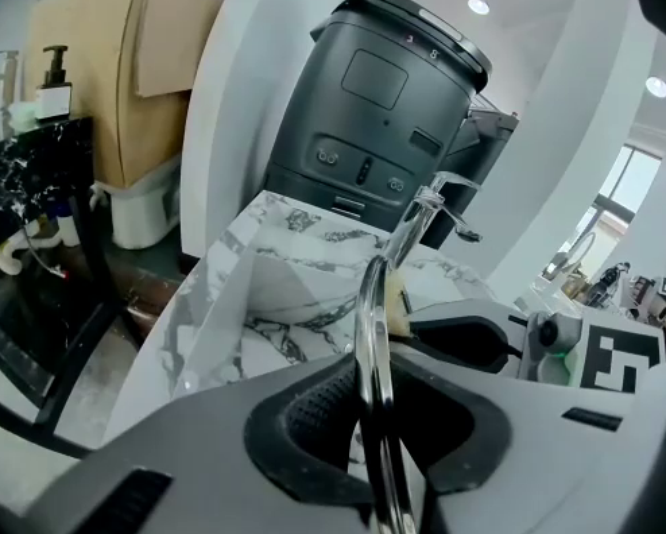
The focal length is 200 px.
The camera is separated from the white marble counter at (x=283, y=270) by 28.2 cm.
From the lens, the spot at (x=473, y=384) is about 4.8 cm away.
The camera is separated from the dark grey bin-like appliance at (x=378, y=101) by 46.8 cm.
